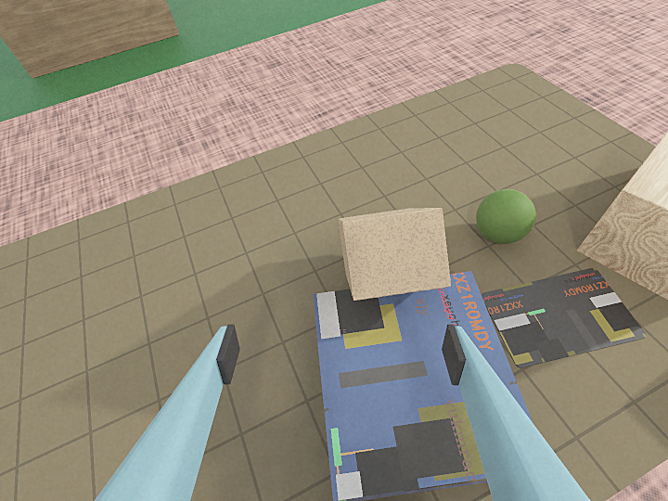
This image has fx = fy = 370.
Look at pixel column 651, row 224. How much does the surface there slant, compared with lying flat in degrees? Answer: 90
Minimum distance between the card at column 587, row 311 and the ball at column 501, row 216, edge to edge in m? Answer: 0.030
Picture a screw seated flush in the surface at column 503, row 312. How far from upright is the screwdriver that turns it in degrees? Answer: 0
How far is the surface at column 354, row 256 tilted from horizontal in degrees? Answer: 43
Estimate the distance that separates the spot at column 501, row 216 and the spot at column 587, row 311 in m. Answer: 0.083
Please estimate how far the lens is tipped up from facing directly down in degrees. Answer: 36
